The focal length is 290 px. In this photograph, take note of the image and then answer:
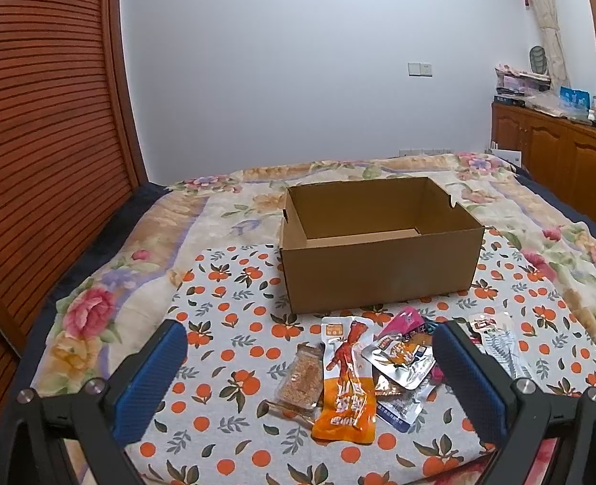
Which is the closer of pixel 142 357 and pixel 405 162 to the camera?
pixel 142 357

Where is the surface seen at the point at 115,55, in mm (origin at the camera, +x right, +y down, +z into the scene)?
(-646, -641, 716)

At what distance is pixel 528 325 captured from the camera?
13.34 inches

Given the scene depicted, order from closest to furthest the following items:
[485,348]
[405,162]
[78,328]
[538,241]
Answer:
[485,348]
[78,328]
[538,241]
[405,162]

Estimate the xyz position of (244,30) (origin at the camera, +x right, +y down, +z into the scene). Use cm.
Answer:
(-34.9, -130.8, 145.6)

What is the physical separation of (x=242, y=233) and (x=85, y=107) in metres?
0.625

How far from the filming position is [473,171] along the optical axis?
98.6 cm

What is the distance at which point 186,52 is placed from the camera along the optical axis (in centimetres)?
150.0

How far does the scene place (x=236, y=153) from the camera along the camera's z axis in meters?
1.874

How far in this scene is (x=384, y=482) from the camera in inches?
8.34

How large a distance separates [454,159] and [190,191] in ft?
3.471

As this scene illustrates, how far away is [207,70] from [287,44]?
53.3cm

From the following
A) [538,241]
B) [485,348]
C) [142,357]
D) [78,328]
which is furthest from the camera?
[538,241]

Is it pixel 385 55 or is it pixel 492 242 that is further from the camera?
pixel 385 55

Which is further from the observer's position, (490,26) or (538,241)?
(490,26)

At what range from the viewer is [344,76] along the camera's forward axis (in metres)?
1.618

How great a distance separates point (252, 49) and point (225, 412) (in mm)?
1866

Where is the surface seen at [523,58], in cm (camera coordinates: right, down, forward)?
(168.5, -139.7, 138.2)

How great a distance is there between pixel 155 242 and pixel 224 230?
197mm

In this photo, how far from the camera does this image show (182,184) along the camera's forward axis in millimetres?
1088

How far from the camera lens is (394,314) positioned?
423 mm

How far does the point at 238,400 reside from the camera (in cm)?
32.2

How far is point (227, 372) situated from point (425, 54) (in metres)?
2.037
